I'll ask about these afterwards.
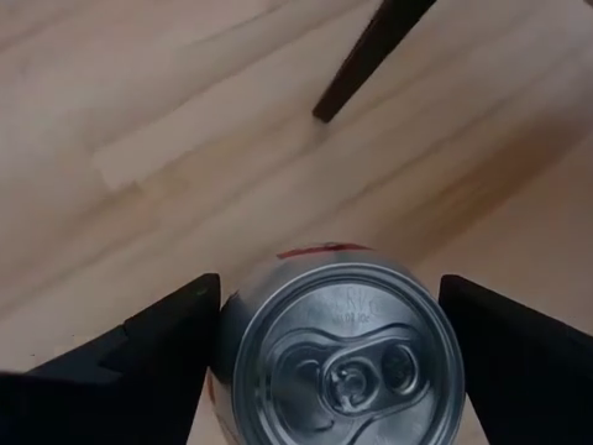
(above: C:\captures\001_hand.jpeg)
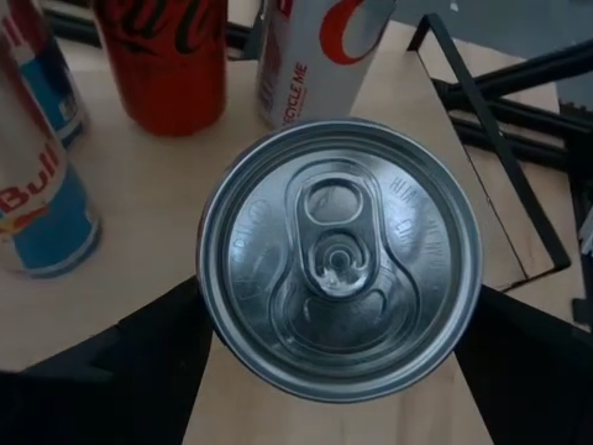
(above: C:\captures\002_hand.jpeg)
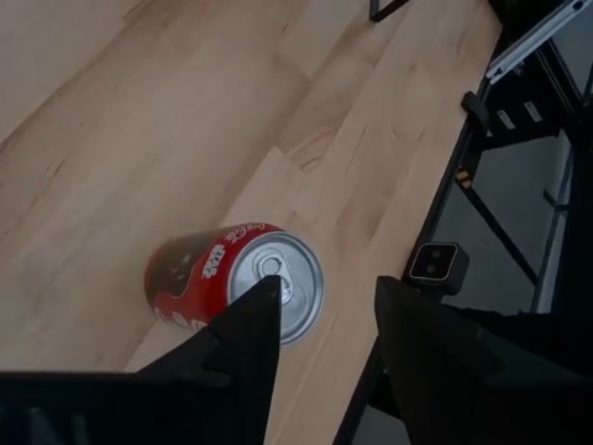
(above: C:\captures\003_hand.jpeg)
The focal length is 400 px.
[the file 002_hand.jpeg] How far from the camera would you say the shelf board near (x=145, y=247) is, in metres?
Estimated at 0.221 metres.
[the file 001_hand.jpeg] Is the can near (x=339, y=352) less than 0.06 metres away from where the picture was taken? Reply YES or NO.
NO
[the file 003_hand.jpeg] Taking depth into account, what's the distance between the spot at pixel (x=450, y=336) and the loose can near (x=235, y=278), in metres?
approx 0.123 metres
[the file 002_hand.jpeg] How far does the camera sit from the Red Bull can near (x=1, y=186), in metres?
Around 0.132 metres.
